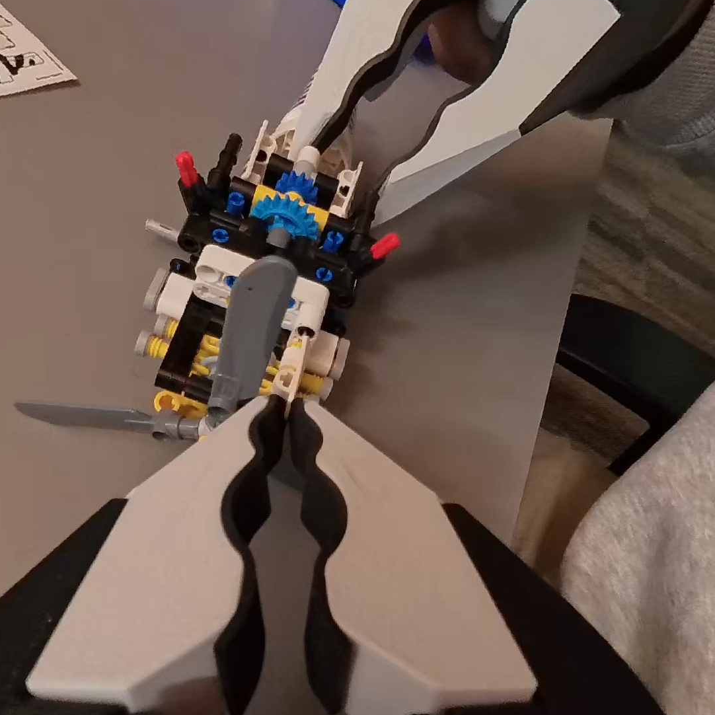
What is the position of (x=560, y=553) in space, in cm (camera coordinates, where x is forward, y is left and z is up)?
(32.3, -12.0, -12.1)

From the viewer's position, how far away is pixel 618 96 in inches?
11.23

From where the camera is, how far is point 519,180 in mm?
382

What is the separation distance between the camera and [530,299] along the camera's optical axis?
31.0cm

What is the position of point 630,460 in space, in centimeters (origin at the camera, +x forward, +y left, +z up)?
(43.7, -20.9, -8.6)

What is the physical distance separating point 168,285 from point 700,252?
8.189ft

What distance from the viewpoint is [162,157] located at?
0.26 meters

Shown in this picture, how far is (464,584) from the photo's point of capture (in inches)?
3.00

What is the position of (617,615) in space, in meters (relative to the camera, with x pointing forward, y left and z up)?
(0.225, -0.109, -0.111)

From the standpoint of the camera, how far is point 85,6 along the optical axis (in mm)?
303

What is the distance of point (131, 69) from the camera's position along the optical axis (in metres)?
0.29

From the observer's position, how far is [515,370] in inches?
10.58

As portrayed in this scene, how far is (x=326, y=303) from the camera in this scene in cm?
16.3
